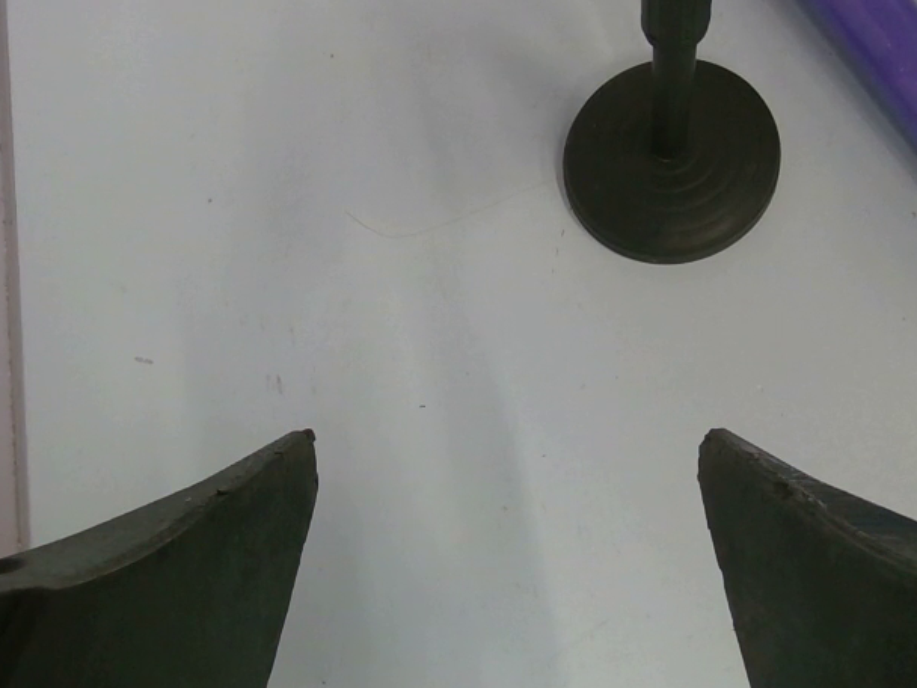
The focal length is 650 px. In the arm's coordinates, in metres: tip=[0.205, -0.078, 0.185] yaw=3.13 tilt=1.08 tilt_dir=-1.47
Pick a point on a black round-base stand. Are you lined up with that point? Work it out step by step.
Black round-base stand: at (671, 151)
Going straight down, the gripper lands at: (589, 470)
Offset right in the image ≈ 0.047 m
Offset up in the image ≈ 0.151 m
Image right, in the arm's axes = (cos(yaw), sin(yaw)) = (cos(3.13), sin(3.13)) = (-1.000, 0.012)
Image up, in the arm's axes = (-sin(yaw), cos(yaw)) = (-0.012, -1.000)
Move = offset right × image right + offset up × image up = 0.047 × (-1.000, 0.012) + 0.151 × (-0.012, -1.000) = (-0.049, -0.150) m
New position = tip + move = (0.205, -0.078) + (-0.049, -0.150) = (0.156, -0.228) m
Length of the move = √((-0.049)² + (-0.150)²) = 0.158 m
Lined up (within 0.02 m)? 0.158 ≥ 0.02, so no
